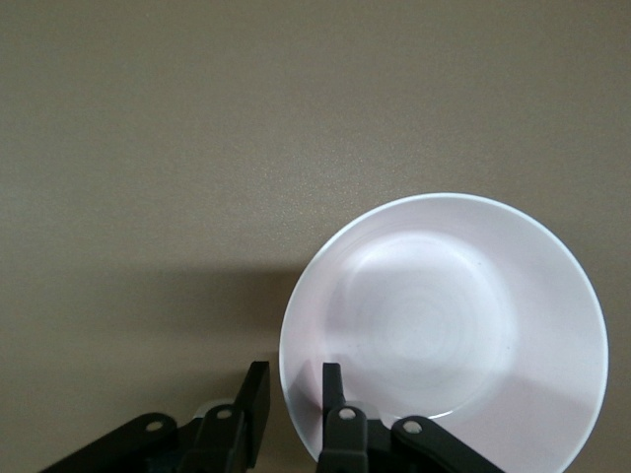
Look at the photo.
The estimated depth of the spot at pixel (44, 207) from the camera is 17.8 centimeters.
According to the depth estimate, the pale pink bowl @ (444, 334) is 17.6 centimeters from the camera.
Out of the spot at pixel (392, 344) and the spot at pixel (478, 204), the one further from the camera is the spot at pixel (392, 344).
